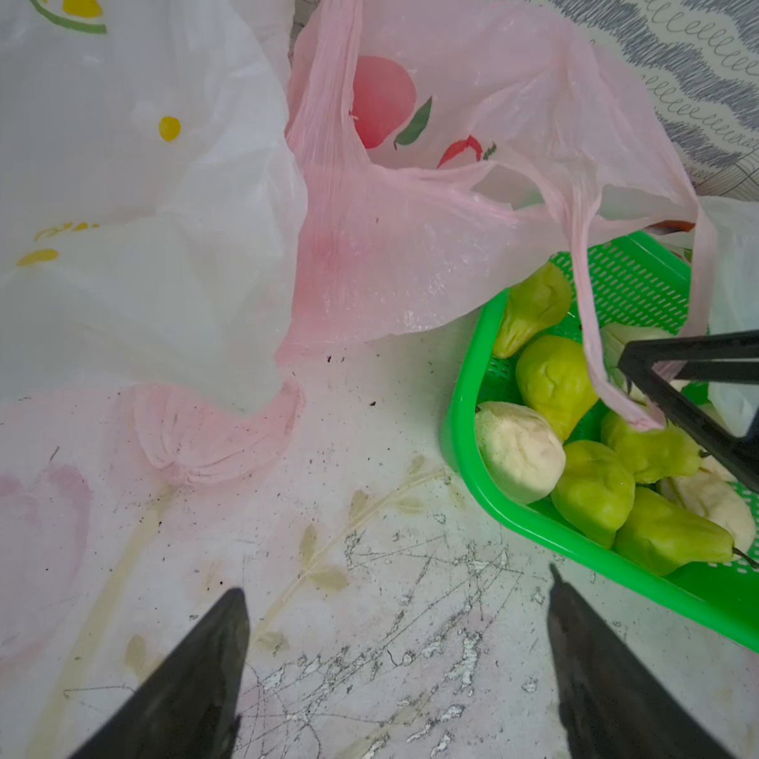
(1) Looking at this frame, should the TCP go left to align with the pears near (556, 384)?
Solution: no
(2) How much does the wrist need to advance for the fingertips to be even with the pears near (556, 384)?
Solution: 0.240 metres
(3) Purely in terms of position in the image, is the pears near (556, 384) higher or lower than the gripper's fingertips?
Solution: higher
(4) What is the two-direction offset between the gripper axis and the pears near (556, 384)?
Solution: right 0.127 metres, down 0.078 metres
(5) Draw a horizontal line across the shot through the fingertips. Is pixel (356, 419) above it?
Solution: yes
